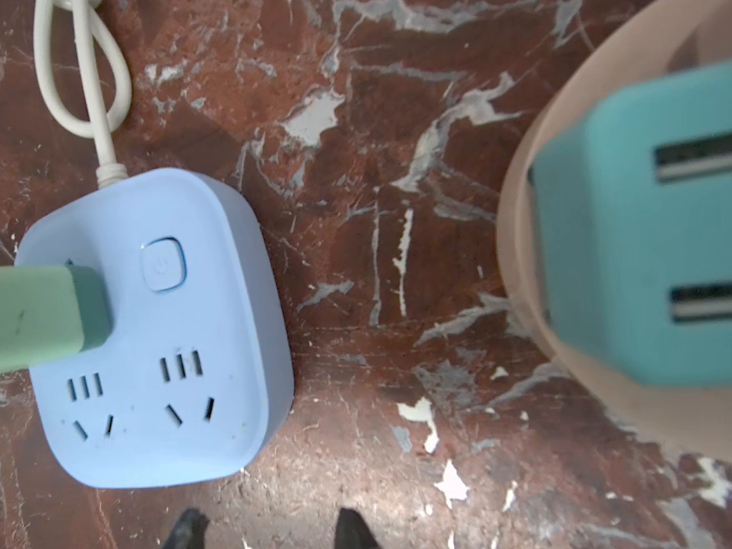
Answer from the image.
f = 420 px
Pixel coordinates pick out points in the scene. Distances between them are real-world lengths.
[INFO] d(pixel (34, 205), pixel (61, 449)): 10.6 cm.
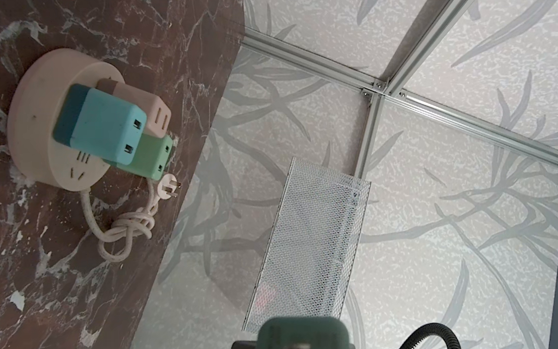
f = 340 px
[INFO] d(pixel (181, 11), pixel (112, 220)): 26.3 cm.
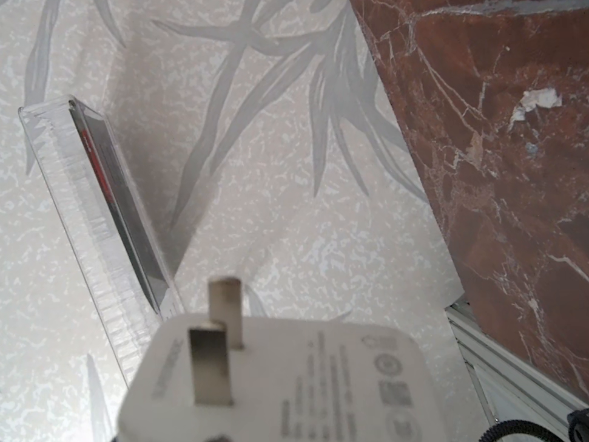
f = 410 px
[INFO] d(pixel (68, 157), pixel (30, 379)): 31.0 cm.
